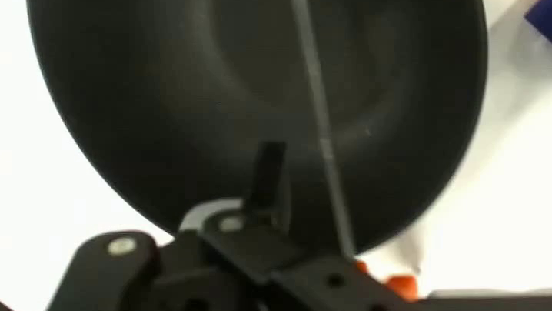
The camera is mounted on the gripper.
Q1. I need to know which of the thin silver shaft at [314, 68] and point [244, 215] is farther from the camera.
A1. thin silver shaft at [314, 68]

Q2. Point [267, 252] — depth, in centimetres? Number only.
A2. 10.3

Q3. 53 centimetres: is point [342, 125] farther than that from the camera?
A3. No.

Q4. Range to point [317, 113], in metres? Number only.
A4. 0.282

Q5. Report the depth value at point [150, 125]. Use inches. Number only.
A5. 11.6

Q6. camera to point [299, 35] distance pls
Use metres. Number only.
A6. 0.276

